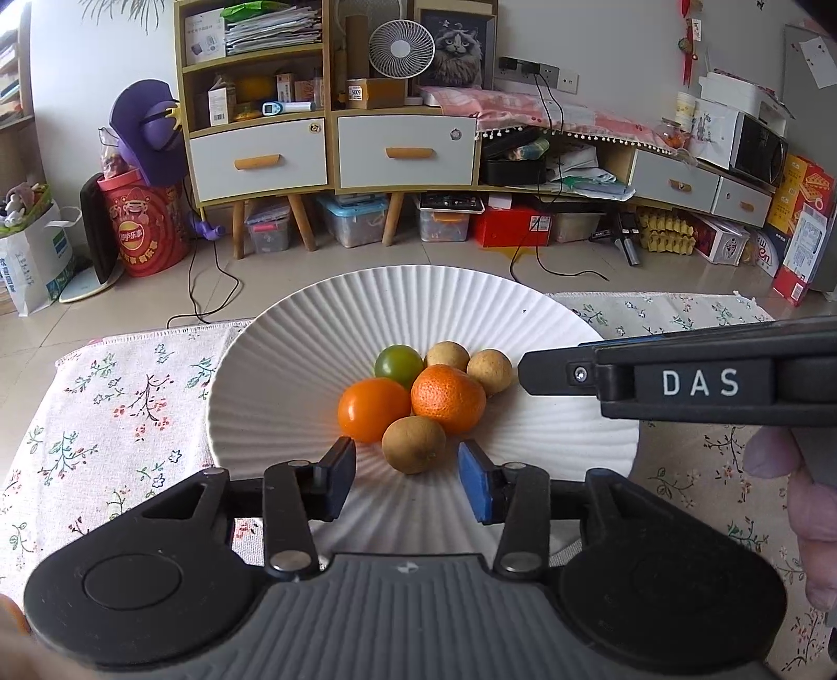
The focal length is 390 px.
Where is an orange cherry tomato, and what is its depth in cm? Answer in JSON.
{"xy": [373, 405], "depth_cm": 17.2}
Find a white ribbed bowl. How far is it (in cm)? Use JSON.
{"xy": [283, 376], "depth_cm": 19.3}
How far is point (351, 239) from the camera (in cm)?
104.0
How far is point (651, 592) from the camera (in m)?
0.04
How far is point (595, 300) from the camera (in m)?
0.30
